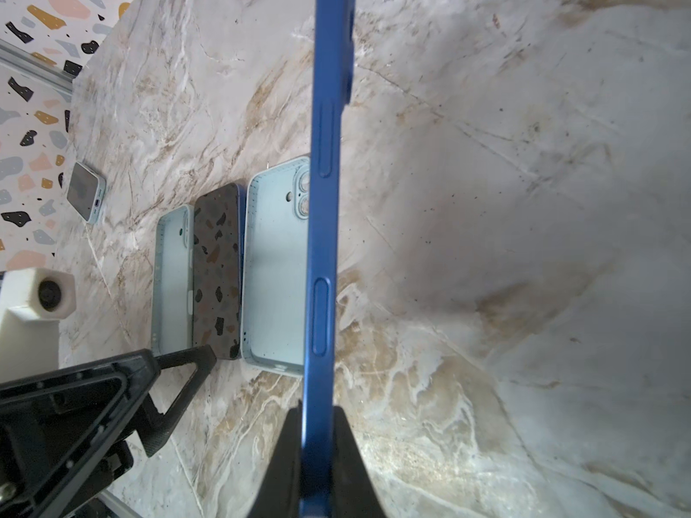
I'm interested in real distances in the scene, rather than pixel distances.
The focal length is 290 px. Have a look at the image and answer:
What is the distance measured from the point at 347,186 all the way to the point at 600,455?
17.7cm

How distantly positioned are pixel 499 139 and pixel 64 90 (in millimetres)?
942

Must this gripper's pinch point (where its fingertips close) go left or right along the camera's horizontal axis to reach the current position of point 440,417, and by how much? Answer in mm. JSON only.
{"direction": "right", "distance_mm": 61}

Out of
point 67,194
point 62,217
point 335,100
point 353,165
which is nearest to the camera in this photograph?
point 335,100

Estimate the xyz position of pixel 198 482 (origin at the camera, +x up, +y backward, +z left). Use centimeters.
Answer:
(-18.8, -25.0, 13.3)

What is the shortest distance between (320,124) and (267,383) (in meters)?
0.20

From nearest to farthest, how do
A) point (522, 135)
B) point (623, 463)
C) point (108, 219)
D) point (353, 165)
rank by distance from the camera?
point (623, 463)
point (522, 135)
point (353, 165)
point (108, 219)

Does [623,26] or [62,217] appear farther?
[62,217]

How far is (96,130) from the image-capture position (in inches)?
19.35

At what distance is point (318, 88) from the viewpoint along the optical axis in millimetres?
70

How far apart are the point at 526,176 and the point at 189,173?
0.32 metres

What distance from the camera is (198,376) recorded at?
0.674 feet

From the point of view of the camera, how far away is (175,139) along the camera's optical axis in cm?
33.8

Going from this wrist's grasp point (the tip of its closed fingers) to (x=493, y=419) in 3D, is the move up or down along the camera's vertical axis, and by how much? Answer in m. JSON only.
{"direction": "down", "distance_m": 0.023}

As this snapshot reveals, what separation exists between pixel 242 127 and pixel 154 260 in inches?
7.48

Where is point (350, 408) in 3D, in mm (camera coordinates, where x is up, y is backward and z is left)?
(-89, -188, -2)

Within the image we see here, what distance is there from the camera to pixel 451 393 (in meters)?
0.16

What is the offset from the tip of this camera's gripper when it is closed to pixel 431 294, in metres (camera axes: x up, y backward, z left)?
(0.031, -0.077, -0.058)

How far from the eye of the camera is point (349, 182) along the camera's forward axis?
0.21 metres

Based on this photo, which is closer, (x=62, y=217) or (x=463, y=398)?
(x=463, y=398)

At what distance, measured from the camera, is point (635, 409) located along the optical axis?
12.9cm

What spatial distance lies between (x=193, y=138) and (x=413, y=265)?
0.945ft

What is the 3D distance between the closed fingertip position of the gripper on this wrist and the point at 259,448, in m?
0.16

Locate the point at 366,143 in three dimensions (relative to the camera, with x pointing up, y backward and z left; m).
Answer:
(0.075, -0.203, -0.013)

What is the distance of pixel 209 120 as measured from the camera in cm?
30.5

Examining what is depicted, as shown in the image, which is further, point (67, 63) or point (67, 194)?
point (67, 63)

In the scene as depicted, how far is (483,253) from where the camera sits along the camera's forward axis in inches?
6.31
